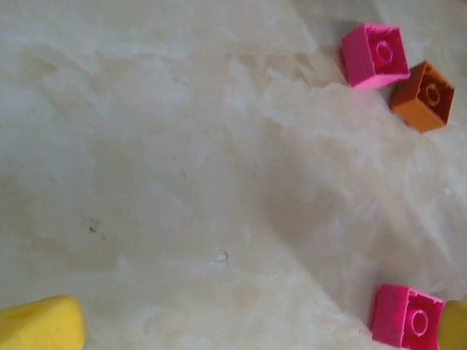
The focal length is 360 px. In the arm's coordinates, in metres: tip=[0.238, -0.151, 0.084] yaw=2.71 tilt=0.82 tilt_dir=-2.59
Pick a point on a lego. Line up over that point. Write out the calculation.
Lego: at (373, 54)
Going straight down, the gripper lands at: (173, 293)
Gap right in the picture ≈ 0.104 m
Gap up in the picture ≈ 0.131 m
Picture right, in the arm's axes = (cos(yaw), sin(yaw)) = (cos(2.71), sin(2.71)) = (-0.908, 0.418)
Picture up, in the arm's axes = (-sin(yaw), cos(yaw)) = (-0.418, -0.908)
Move = gap right * picture right + gap up * picture up = 0.104 * (-0.908, 0.418) + 0.131 * (-0.418, -0.908) = (-0.149, -0.075) m
Goal = tip + move = (0.238, -0.151) + (-0.149, -0.075) = (0.089, -0.226) m
Length of the move = sqrt((-0.149)^2 + (-0.075)^2) = 0.167 m
Already lined up (within 0.02 m)? 0.167 >= 0.02, so no
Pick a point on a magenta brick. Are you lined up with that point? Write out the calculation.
Magenta brick: at (406, 313)
Going straight down, the gripper lands at: (173, 293)
Gap right in the picture ≈ 0.122 m
Gap up in the picture ≈ -0.013 m
Picture right, in the arm's axes = (cos(yaw), sin(yaw)) = (cos(2.71), sin(2.71)) = (-0.908, 0.418)
Picture up, in the arm's axes = (-sin(yaw), cos(yaw)) = (-0.418, -0.908)
Move = gap right * picture right + gap up * picture up = 0.122 * (-0.908, 0.418) + (-0.013) * (-0.418, -0.908) = (-0.105, 0.063) m
Goal = tip + move = (0.238, -0.151) + (-0.105, 0.063) = (0.133, -0.088) m
Length of the move = sqrt((-0.105)^2 + 0.063^2) = 0.122 m
Lined up (within 0.02 m)? 0.122 >= 0.02, so no
